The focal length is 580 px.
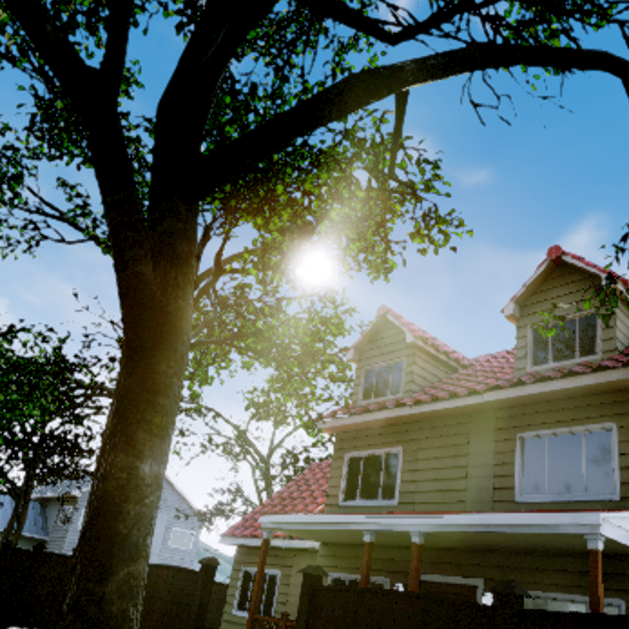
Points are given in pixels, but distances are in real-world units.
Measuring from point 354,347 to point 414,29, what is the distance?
11606mm

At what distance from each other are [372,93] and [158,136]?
88.2 inches

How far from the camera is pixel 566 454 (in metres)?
10.6

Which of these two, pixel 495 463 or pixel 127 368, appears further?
pixel 495 463

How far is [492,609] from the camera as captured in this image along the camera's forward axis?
5.37 m

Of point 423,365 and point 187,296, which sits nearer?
point 187,296

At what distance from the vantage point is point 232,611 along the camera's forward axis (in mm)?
17120

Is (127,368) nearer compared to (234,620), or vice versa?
(127,368)

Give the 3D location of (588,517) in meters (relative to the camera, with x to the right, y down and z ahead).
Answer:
(3.88, 2.89, 7.84)

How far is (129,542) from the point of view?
4292 millimetres

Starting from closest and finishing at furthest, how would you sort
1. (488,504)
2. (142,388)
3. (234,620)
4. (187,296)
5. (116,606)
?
1. (116,606)
2. (142,388)
3. (187,296)
4. (488,504)
5. (234,620)

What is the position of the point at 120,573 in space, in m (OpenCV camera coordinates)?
(-1.42, 1.92, 4.16)

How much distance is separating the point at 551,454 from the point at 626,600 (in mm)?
2844

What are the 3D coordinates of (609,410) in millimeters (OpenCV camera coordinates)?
(5434, 1795, 10320)

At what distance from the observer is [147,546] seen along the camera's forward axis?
4.48 m

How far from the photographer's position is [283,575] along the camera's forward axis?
1616 centimetres

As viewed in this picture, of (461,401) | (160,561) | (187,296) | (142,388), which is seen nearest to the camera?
(142,388)

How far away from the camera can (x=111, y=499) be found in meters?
4.38

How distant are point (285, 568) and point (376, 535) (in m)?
5.95

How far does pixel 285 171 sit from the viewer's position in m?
12.8

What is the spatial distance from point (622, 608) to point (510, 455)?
3394mm

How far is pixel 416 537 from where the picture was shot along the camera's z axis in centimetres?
1006

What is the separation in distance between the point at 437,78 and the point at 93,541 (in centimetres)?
568
